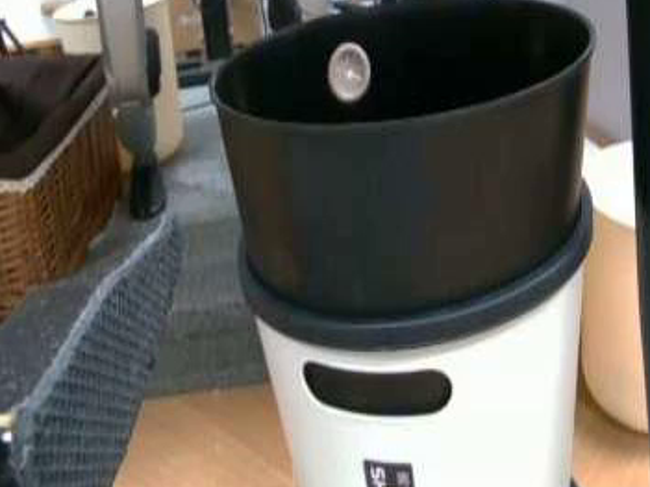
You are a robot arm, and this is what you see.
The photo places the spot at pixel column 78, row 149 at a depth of 1.115 m.
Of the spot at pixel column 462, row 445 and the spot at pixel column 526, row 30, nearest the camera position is the spot at pixel column 462, row 445.
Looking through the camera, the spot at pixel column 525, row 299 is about 0.300 m away.
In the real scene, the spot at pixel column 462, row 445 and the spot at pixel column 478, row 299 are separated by 0.071 m, point to point.
